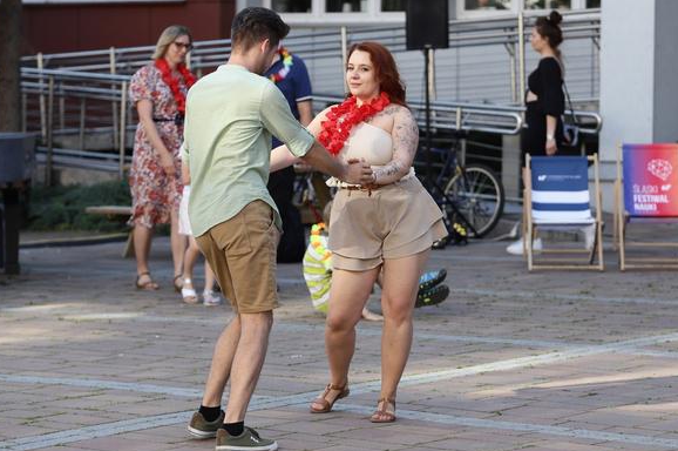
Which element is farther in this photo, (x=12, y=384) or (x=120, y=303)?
(x=120, y=303)

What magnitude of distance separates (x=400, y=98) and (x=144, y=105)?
15.8 feet

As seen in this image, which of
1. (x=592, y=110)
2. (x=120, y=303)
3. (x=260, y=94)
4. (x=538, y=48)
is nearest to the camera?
(x=260, y=94)

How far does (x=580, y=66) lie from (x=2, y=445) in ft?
54.8

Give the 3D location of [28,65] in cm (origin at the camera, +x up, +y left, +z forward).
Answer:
(235, 455, 2550)

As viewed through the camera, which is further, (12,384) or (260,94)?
(12,384)

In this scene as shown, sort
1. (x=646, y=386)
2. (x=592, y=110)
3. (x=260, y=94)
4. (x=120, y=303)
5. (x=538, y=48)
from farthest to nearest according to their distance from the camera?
(x=592, y=110)
(x=538, y=48)
(x=120, y=303)
(x=646, y=386)
(x=260, y=94)

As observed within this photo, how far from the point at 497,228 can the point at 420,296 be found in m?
7.04

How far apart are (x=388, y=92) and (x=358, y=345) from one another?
254 cm

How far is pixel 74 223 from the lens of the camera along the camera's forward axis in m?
18.6

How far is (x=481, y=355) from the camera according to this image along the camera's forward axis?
9.65 metres

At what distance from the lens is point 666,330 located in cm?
1069

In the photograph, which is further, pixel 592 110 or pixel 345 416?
pixel 592 110

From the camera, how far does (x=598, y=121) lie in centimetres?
1909

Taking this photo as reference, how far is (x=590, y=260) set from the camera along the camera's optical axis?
14.8 m

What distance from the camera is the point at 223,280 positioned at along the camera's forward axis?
23.6 feet

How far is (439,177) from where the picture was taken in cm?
1764

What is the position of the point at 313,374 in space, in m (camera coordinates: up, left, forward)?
(-0.77, 0.13, 9.00)

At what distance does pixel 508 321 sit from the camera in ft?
36.7

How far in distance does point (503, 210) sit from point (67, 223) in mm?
4689

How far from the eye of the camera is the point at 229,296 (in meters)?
7.21

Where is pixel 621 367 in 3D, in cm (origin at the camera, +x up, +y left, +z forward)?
(-75, -150, 923)

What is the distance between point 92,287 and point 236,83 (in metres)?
6.50
